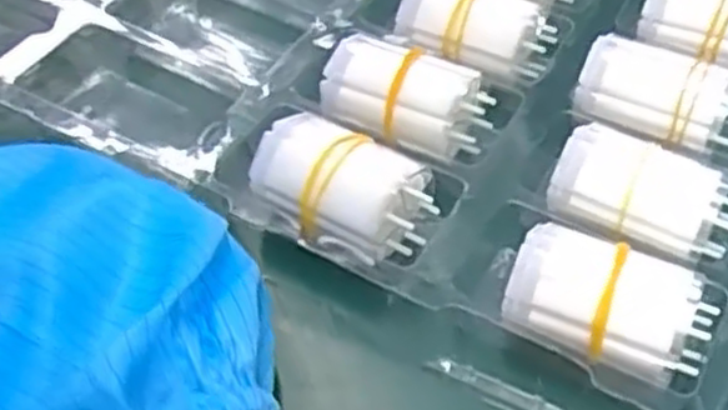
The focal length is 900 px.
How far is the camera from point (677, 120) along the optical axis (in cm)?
34.0

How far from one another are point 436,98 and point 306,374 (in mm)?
112

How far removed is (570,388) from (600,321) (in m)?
0.03

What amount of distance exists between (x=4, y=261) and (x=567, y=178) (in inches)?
7.34

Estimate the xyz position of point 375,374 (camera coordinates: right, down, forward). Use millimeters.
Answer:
(4, 57, 309)

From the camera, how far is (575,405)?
0.29 m

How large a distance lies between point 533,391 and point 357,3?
0.20 m

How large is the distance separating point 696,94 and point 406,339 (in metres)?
0.14

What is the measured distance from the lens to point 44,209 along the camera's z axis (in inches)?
10.01

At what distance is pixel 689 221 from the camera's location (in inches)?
12.04

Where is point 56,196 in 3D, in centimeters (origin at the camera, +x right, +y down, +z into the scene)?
(-8.7, -0.3, 26.0)

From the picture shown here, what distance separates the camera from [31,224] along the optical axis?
9.79 inches

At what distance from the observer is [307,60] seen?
0.39 m

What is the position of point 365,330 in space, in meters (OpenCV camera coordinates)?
(0.001, 0.045, 0.324)

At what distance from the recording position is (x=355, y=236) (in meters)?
0.32

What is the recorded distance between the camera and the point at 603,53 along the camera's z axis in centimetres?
35.2

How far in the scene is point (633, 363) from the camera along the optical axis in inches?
11.06

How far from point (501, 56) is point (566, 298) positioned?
0.406 ft
